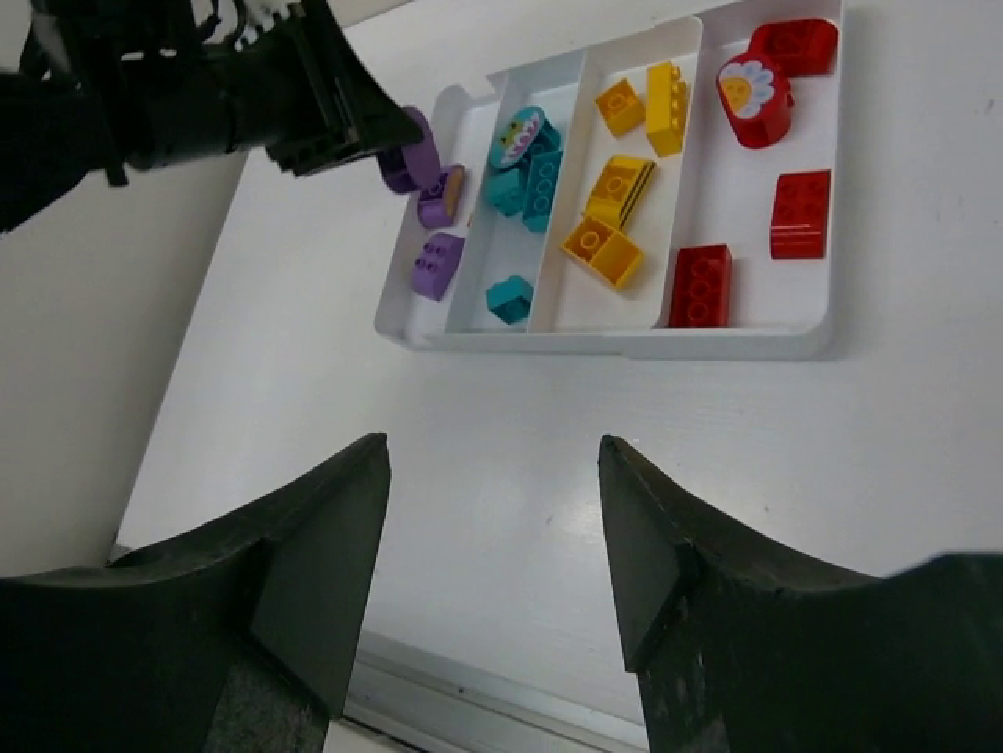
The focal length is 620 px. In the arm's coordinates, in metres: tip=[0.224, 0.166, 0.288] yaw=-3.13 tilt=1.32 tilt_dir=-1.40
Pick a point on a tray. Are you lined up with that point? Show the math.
Tray: at (627, 344)
Going straight down, the gripper lands at: (752, 560)
Offset right in the image ≈ -0.056 m
Offset up in the image ≈ 0.142 m
Image right, in the arm's axes = (cos(yaw), sin(yaw)) = (cos(-3.13), sin(-3.13)) = (-1.000, -0.012)
Image up, in the arm's axes = (-sin(yaw), cos(yaw)) = (0.012, -1.000)
Move = offset right · image right + offset up · image up = -0.056 · (-1.000, -0.012) + 0.142 · (0.012, -1.000) = (0.058, -0.141) m
Target = tip + move = (0.224, 0.166) + (0.058, -0.141) = (0.282, 0.025) m
Length of the move = √(0.058² + (-0.141)²) = 0.152 m
Lined up (within 0.02 m)? 0.152 ≥ 0.02, so no
